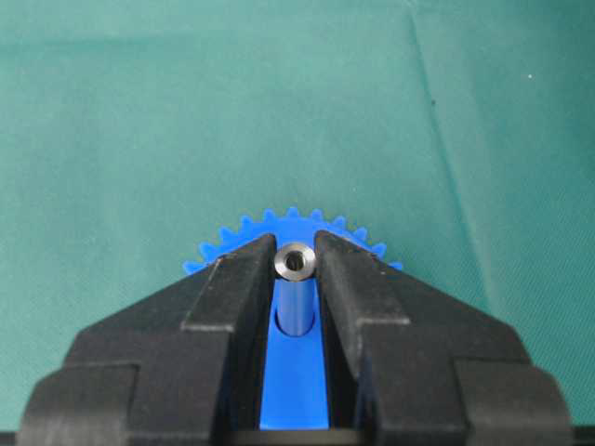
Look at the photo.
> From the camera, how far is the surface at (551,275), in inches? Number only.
9.5
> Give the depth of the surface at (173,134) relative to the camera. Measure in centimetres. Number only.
27.0
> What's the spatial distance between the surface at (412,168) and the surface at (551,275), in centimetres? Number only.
7.2
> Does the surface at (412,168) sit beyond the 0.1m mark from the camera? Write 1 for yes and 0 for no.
1
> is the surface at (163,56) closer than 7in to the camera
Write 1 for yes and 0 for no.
0
